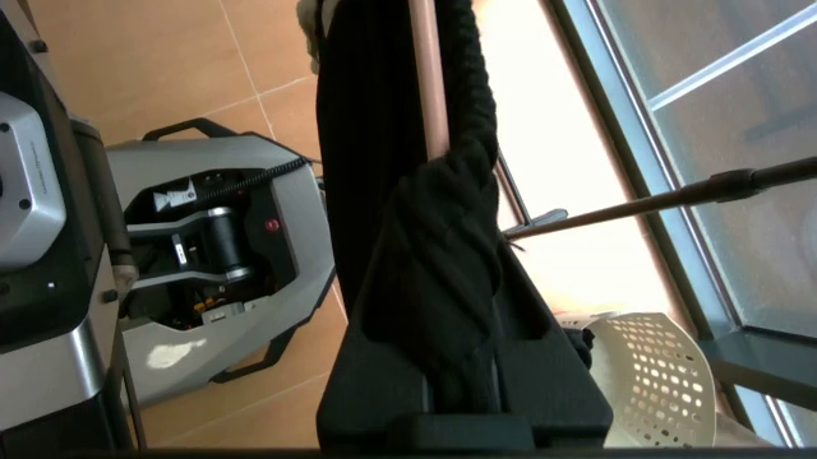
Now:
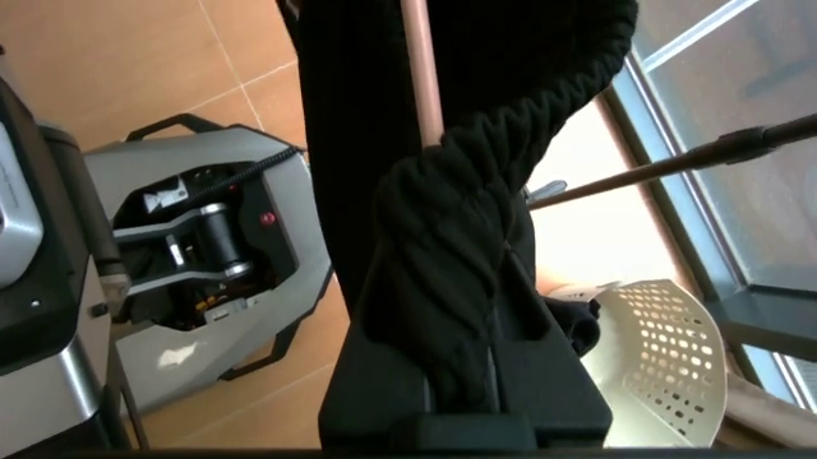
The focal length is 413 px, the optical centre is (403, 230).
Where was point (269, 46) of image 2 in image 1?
[288, 60]
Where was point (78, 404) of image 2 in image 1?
[83, 383]
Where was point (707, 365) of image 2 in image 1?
[698, 402]
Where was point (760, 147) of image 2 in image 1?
[748, 188]
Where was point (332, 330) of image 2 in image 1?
[327, 342]
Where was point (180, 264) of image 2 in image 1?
[183, 263]
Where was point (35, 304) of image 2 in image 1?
[50, 285]
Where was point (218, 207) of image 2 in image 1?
[225, 210]
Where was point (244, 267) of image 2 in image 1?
[245, 271]
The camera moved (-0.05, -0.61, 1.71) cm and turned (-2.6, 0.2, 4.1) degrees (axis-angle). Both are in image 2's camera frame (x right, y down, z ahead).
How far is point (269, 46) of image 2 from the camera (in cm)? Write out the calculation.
Same point in image 1: (288, 60)
Lens distortion: small
Without the rotation = (288, 60) rotated by (2.6, -0.2, -4.1) degrees = (271, 46)
Disparity in x = 271 - 269 = 2 px, too small to triangulate
Depth ≈ 111.3 cm
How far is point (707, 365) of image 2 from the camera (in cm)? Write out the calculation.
Same point in image 1: (698, 402)
Lens distortion: small
Without the rotation = (698, 402) rotated by (2.6, -0.2, -4.1) degrees = (702, 359)
Disparity in y = 359 - 365 = -6 px, too small to triangulate
Depth ≈ 98.2 cm
